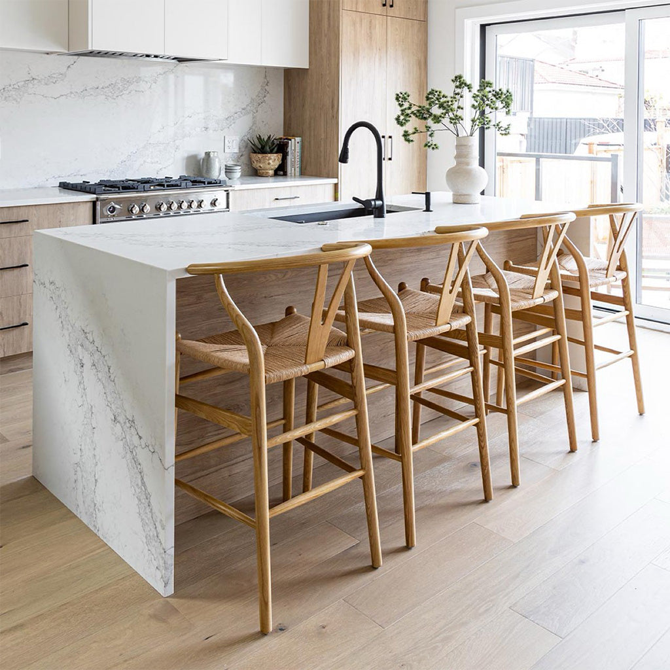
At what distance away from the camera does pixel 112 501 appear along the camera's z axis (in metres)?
2.31

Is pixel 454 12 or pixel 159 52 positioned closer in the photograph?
pixel 159 52

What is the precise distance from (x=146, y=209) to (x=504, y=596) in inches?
121

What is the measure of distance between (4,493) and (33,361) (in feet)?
1.49

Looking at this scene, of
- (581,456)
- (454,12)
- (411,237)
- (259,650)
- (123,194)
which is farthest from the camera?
(454,12)

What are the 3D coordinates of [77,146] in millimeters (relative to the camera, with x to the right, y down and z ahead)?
(-1520, -1114, 4676)

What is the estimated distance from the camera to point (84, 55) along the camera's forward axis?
4562 mm

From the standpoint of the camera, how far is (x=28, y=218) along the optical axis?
3963mm

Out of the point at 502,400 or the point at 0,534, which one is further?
the point at 502,400

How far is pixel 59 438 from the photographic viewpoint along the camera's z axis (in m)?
2.59

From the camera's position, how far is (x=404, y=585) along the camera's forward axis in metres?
2.14

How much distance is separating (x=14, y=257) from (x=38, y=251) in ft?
4.94

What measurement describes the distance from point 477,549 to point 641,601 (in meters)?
0.47

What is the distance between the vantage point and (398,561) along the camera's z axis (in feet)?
7.46

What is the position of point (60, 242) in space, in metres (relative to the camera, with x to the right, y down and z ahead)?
(-0.85, -0.29, 2.46)

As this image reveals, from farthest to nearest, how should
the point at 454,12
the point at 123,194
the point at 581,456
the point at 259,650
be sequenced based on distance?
the point at 454,12 → the point at 123,194 → the point at 581,456 → the point at 259,650

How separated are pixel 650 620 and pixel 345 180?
12.7 feet

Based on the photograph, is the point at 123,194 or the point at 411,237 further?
the point at 123,194

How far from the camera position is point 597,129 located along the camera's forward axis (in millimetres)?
5062

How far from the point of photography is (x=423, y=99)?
5.71 m

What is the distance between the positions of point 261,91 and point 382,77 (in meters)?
0.84

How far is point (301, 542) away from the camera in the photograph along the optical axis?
2379mm

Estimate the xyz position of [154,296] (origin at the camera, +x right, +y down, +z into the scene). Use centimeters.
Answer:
(-46, -10, 202)
